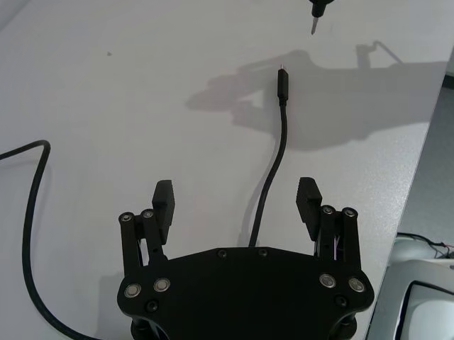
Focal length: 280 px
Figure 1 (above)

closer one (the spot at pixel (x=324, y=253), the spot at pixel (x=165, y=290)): spot at pixel (x=165, y=290)
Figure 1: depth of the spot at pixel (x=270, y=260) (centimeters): 11.6
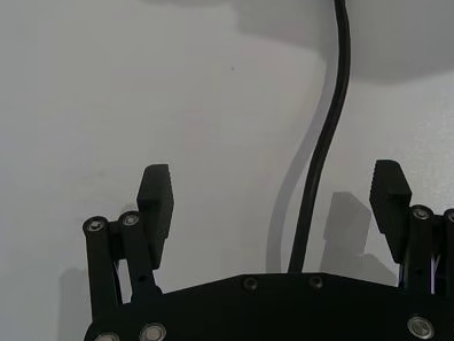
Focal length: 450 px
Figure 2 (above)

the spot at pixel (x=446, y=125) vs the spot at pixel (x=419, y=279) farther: spot at pixel (x=446, y=125)
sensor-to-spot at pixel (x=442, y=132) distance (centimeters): 19.5
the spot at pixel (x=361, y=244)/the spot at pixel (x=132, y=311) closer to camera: spot at pixel (x=132, y=311)
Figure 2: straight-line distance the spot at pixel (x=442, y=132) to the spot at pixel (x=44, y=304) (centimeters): 19.2
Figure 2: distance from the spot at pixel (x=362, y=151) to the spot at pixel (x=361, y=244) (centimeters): 4.0
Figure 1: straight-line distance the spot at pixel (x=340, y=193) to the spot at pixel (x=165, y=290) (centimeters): 18.6
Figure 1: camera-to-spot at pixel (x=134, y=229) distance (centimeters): 14.7
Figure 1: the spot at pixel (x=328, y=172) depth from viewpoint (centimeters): 25.3
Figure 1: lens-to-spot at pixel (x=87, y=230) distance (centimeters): 25.8
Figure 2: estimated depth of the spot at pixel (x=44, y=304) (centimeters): 20.4
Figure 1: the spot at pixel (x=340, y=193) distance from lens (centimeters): 24.2
